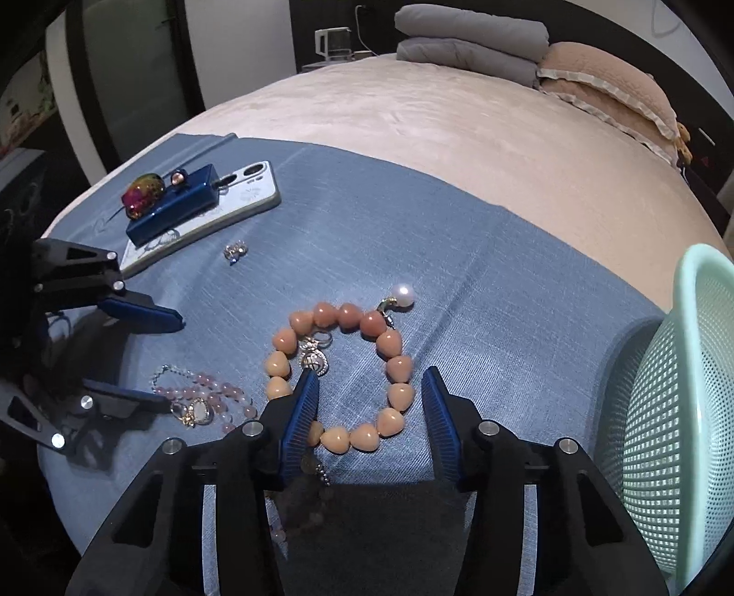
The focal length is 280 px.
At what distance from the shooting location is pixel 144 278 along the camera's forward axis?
16.8 centimetres

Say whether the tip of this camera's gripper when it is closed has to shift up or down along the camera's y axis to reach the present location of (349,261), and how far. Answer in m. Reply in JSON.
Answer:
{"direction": "up", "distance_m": 0.061}

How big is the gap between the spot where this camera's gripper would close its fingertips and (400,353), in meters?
0.022

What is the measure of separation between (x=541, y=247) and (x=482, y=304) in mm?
73

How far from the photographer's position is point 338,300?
0.144 metres

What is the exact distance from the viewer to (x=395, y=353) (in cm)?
11.9

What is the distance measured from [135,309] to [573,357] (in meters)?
0.245

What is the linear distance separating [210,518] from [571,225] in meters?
0.298

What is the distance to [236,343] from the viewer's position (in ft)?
0.436

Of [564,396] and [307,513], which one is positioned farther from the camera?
[564,396]

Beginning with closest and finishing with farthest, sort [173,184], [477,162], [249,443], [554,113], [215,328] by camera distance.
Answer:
[249,443], [215,328], [173,184], [477,162], [554,113]

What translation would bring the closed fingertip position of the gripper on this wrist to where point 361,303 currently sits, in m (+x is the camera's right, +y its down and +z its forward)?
(-0.004, -0.037, 0.013)

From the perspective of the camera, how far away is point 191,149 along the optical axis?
301 mm

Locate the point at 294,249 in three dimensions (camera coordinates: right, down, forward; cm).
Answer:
(-4.4, -3.4, 16.7)

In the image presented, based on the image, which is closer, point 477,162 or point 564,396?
point 564,396

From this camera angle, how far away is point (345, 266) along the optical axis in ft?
0.513

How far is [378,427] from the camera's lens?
0.104 meters

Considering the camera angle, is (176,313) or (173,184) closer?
(176,313)

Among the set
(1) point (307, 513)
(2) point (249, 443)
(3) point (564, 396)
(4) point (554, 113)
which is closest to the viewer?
(2) point (249, 443)

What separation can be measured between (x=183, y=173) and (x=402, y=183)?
0.174 metres

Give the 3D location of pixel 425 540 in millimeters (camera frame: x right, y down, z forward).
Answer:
(23, 93, 80)

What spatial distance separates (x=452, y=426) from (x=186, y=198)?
0.747ft

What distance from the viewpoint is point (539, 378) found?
0.115 metres

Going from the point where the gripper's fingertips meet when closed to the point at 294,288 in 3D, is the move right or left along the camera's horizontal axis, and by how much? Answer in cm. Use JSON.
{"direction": "left", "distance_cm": 4.0}

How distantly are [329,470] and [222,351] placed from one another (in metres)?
0.079

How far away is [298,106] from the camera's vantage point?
1.221 feet

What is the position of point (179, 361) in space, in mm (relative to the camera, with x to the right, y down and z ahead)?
(-102, 31, 127)
